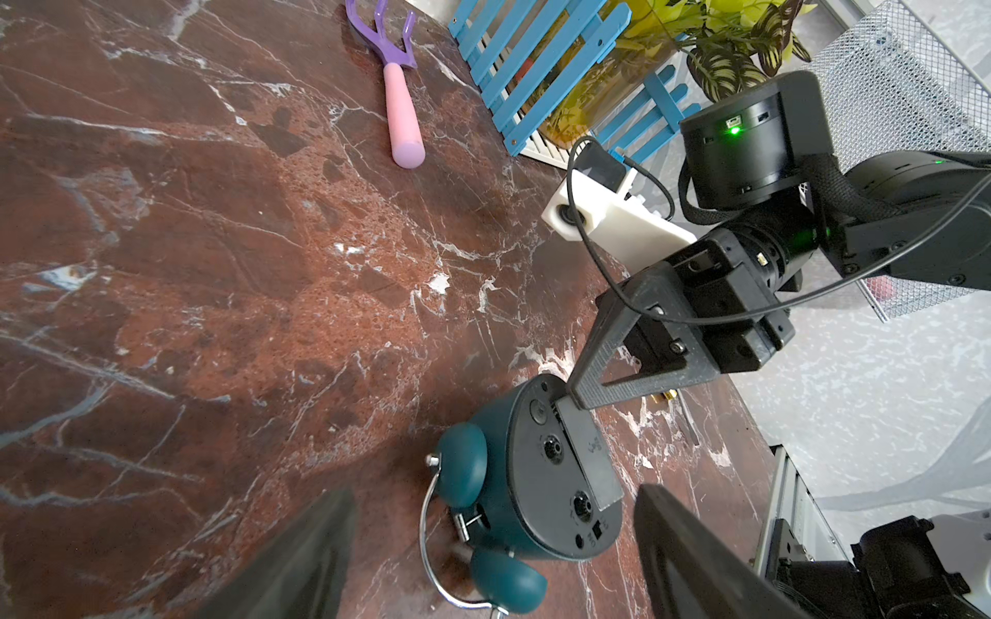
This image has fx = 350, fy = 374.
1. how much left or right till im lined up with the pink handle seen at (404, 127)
0.07 m to the left.
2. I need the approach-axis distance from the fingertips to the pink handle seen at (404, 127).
~0.24 m.
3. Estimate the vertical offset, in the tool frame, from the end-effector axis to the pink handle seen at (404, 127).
0.08 m up.
